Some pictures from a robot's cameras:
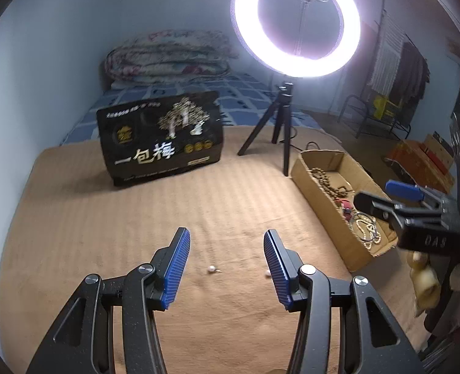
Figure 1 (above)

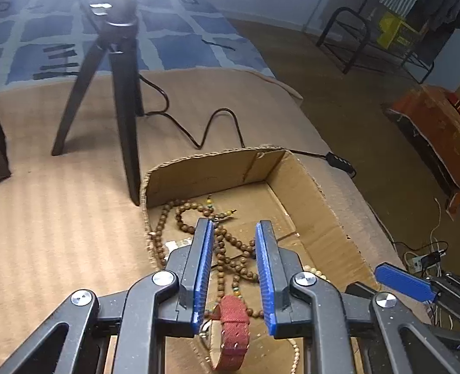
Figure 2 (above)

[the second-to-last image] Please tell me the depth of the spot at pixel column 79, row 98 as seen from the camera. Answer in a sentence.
The distance between the camera and the spot at pixel column 79, row 98 comes out to 0.532 meters.

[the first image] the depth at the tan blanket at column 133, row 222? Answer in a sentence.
From the lens, the tan blanket at column 133, row 222 is about 0.275 meters away.

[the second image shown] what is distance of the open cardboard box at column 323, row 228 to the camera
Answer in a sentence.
The depth of the open cardboard box at column 323, row 228 is 0.275 meters.

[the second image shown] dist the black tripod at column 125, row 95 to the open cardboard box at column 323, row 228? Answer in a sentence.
The straight-line distance between the black tripod at column 125, row 95 and the open cardboard box at column 323, row 228 is 0.237 meters.

